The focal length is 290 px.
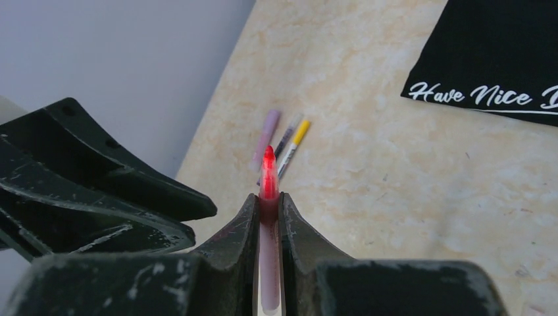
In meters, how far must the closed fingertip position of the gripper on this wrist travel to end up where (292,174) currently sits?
0.309

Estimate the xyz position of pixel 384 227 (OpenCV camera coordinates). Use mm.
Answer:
(125, 80, 336)

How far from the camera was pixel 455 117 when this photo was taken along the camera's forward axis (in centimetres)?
32.5

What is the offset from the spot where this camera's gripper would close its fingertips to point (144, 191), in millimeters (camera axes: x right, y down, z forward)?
(-82, 0, 32)

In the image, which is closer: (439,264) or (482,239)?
(439,264)

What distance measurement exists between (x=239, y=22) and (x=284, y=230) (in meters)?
0.791

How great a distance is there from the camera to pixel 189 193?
173mm

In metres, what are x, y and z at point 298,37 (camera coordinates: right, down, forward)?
(0.038, -0.245, 0.568)

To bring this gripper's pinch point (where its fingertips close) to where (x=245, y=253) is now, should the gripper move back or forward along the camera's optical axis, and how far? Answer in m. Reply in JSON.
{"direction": "back", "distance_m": 0.074}

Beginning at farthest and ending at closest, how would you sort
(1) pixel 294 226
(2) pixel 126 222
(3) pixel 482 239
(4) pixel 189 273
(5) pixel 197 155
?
(5) pixel 197 155 > (3) pixel 482 239 > (2) pixel 126 222 > (1) pixel 294 226 > (4) pixel 189 273

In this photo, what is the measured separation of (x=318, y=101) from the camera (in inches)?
18.63

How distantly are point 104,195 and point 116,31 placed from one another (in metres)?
0.586

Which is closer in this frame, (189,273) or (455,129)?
(189,273)

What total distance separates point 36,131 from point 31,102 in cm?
50.1

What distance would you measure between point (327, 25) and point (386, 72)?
184 millimetres

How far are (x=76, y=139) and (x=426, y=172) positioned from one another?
33.2 centimetres

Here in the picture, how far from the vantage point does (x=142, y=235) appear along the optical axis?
0.518 ft

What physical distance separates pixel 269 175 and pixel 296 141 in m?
0.329

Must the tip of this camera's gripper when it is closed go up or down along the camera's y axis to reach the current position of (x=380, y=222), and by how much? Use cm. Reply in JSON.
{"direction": "down", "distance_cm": 5.4}

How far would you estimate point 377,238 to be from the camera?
0.337 meters

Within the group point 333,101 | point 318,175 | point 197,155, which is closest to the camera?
point 318,175

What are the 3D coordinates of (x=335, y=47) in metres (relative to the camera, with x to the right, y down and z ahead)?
(0.097, -0.195, 0.491)

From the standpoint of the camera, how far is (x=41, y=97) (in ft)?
1.789

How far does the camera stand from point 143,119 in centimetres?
67.2

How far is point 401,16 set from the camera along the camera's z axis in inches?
16.55

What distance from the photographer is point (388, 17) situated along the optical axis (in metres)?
0.436

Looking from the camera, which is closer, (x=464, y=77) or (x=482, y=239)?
(x=482, y=239)
